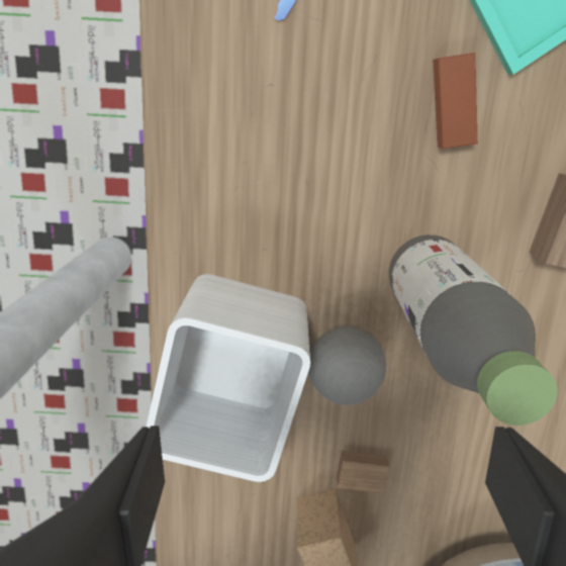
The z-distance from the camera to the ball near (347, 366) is 0.366 metres.
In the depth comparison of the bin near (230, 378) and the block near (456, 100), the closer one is the block.
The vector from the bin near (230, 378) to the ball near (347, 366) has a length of 0.107 metres.
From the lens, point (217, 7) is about 0.345 metres away.
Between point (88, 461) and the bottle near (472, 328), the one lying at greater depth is point (88, 461).
